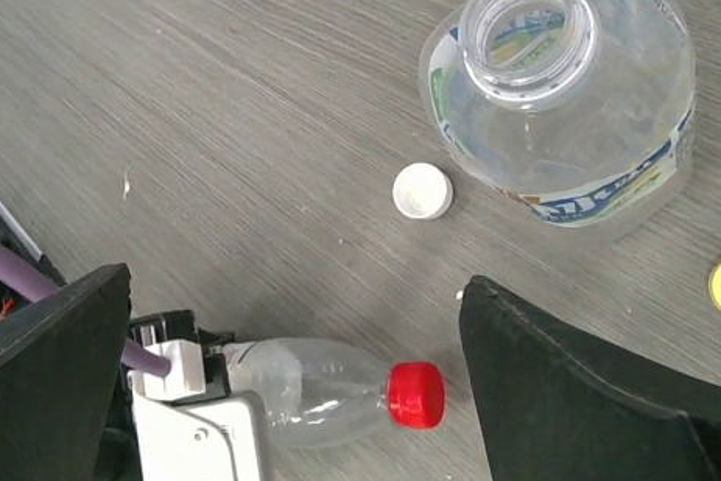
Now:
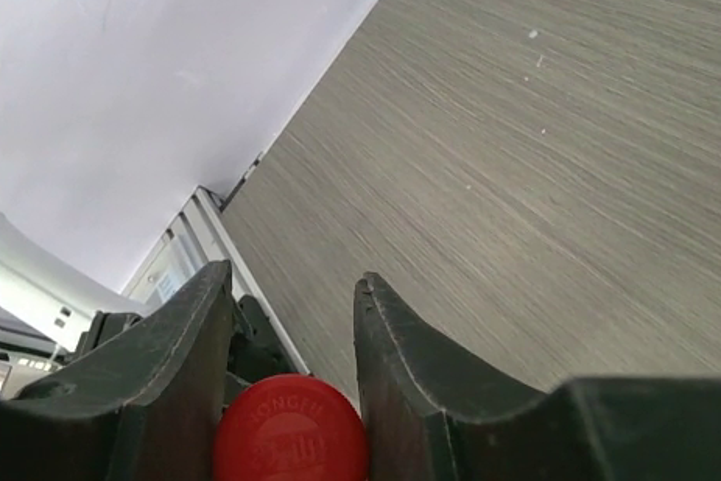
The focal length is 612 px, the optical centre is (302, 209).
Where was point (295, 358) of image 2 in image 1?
[26, 243]
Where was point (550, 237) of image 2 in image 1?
[232, 66]
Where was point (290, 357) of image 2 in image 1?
[21, 242]
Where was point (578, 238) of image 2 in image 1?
[255, 63]
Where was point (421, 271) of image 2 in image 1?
[127, 127]
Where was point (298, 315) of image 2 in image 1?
[23, 199]
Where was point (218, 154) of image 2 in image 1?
out of view
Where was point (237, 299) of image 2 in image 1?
out of view
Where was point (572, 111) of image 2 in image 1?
out of view
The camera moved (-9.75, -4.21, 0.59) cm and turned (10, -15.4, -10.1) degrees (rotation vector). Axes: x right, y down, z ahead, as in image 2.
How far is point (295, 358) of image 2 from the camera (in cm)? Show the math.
In image 1: (26, 243)
Lens distortion: small
Corrected for the turn = (26, 243) rotated by (-10, 15.4, 10.1) degrees = (192, 313)
Disparity in x = 192 - 295 = -103 px
Pixels from centre = 192 - 302 = -110 px
Depth = (focal length · move right - pixels from centre · move ahead) / disparity = (612 · (-9.75) - (-110) · 0.59) / (-103) = (-5967 - (-64.9)) / (-103) = -5902.1 / (-103) = 57.3 cm
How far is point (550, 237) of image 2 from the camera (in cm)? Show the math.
In image 1: (232, 66)
Lens distortion: small
Corrected for the turn = (232, 66) rotated by (-10, 15.4, 10.1) degrees = (413, 179)
Disparity in x = 413 - 550 = -137 px
Pixels from centre = 413 - 302 = 111 px
Depth = (focal length · move right - pixels from centre · move ahead) / disparity = (612 · (-9.75) - 111 · 0.59) / (-137) = (-5967 - 65.49) / (-137) = -6032.49 / (-137) = 44.0 cm
